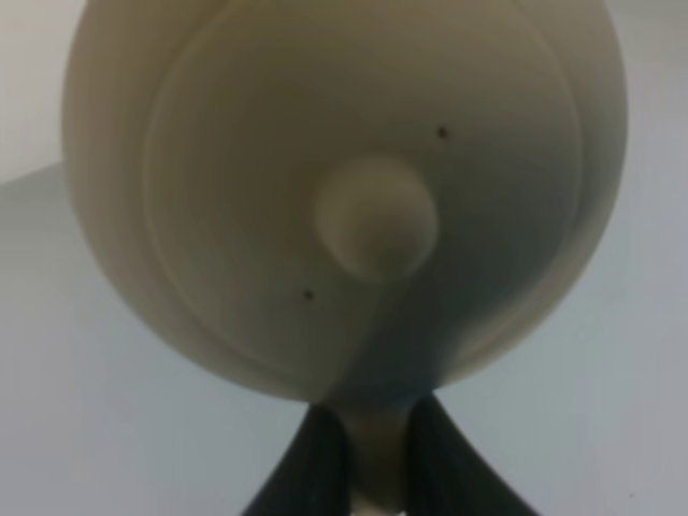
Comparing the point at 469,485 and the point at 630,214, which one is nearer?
the point at 469,485

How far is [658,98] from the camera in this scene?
35.3cm

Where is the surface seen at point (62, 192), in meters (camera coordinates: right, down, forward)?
(-0.179, -0.044, 0.419)

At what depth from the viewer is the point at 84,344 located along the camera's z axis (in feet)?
1.354

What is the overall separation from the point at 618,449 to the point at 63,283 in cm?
35.3

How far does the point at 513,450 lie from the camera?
372mm

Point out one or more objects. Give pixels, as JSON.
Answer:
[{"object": "brown teapot", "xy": [344, 195]}]

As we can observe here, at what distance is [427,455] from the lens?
0.305 feet

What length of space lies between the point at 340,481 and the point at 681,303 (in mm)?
338

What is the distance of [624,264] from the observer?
1.217 feet

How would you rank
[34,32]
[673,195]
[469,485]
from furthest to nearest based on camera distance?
[673,195] > [34,32] > [469,485]

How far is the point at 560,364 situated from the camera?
0.375 meters

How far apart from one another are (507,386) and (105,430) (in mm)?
242

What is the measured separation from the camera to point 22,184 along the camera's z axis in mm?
417

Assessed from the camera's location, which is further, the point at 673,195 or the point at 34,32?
the point at 673,195

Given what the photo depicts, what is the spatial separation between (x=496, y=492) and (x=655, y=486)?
340 millimetres

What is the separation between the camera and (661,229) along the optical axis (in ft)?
1.208

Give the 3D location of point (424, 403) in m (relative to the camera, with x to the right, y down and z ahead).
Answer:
(0.014, 0.024, 0.110)
